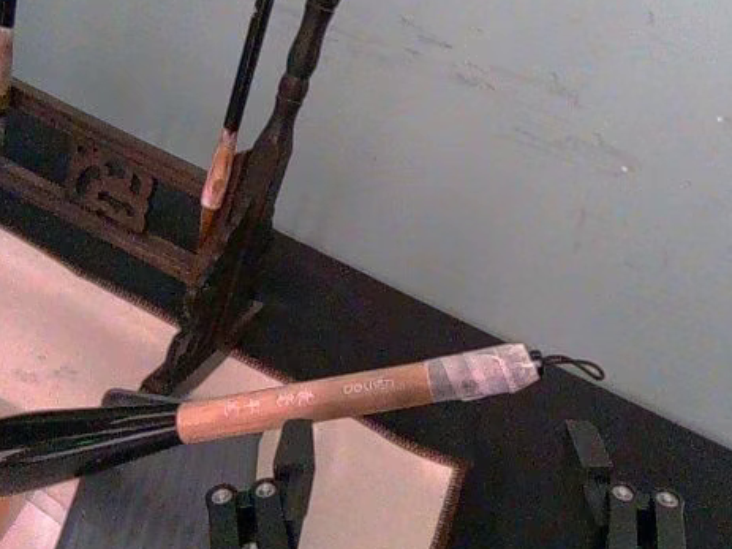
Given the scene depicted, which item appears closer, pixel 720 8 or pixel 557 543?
pixel 557 543

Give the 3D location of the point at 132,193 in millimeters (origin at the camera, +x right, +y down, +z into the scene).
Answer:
(-115, -40, 313)

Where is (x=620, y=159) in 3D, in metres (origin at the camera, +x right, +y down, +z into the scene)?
(0.167, -0.076, 0.394)

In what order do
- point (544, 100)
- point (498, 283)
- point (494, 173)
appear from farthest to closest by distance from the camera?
1. point (498, 283)
2. point (494, 173)
3. point (544, 100)

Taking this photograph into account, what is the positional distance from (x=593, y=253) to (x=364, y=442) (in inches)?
8.30

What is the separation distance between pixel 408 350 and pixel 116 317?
180 millimetres

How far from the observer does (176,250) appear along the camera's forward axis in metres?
0.31

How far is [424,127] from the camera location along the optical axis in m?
0.43

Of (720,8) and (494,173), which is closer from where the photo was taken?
(720,8)

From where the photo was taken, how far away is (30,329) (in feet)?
1.08

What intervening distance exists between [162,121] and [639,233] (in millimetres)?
372

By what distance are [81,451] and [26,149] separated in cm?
19.9

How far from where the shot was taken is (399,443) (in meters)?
0.34

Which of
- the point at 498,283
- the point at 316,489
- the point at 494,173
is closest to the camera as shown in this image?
the point at 316,489

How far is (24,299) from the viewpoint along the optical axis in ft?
1.12

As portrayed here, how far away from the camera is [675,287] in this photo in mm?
414

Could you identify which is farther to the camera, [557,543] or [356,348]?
[356,348]

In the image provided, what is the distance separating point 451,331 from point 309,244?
133mm

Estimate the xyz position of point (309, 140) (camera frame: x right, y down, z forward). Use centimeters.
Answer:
(-4.2, -10.0, 46.4)

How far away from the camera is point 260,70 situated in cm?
45.6

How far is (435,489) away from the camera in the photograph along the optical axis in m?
0.32

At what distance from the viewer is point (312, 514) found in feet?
0.94

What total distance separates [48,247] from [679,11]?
0.40 meters
